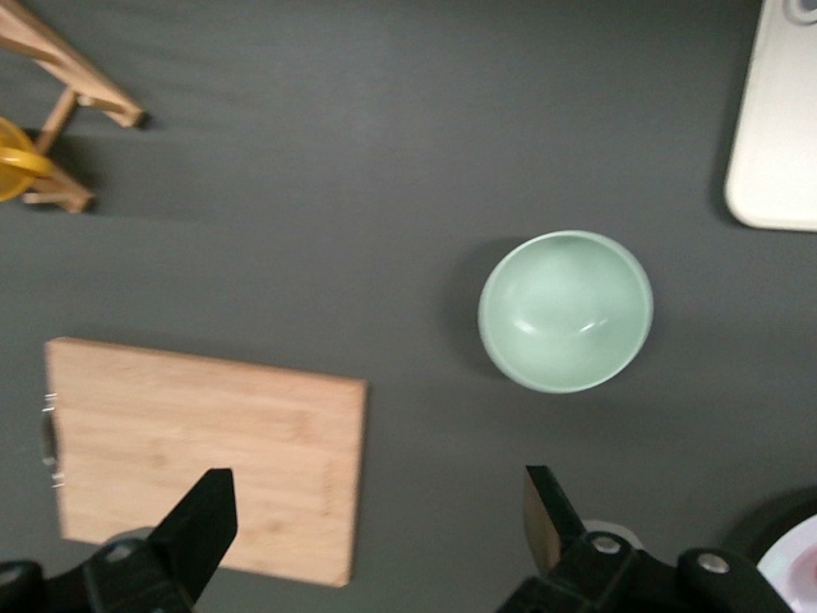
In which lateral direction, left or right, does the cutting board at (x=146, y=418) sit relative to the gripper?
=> left
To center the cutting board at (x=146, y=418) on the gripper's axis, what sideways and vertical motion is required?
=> left by 10.6 in; down by 3.1 in
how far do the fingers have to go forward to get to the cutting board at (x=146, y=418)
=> 13.6 in
